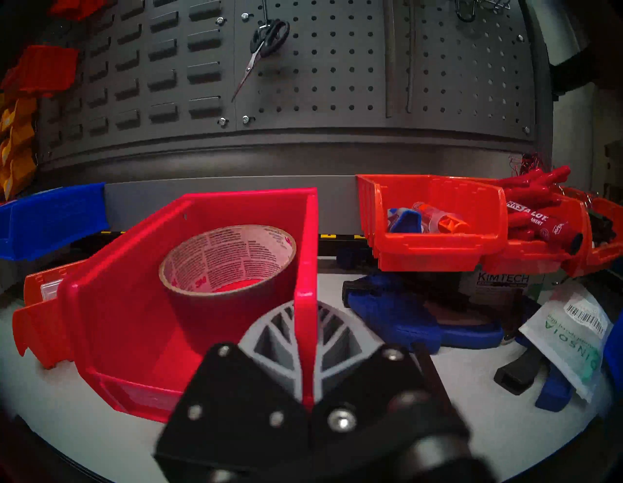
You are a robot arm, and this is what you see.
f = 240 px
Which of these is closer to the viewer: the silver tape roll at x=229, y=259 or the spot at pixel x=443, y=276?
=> The silver tape roll at x=229, y=259.
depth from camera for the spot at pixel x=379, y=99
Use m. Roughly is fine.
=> 0.31 metres.
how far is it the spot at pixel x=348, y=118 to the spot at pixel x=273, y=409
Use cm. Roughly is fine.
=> 34 centimetres.
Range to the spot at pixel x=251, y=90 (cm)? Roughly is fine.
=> 32 centimetres.
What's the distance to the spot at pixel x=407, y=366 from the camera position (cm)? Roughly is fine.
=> 6 centimetres.
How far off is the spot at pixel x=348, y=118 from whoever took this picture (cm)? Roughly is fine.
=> 32 centimetres.
